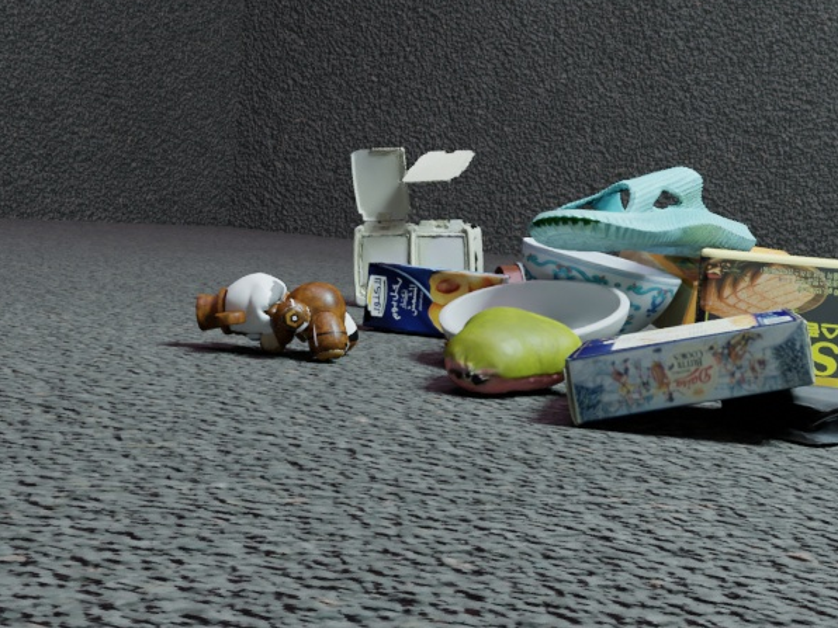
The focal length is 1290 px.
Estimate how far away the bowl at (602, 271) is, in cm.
114.5
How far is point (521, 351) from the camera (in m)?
0.859
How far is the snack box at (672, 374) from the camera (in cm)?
81.9
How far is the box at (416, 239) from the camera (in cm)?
141.1
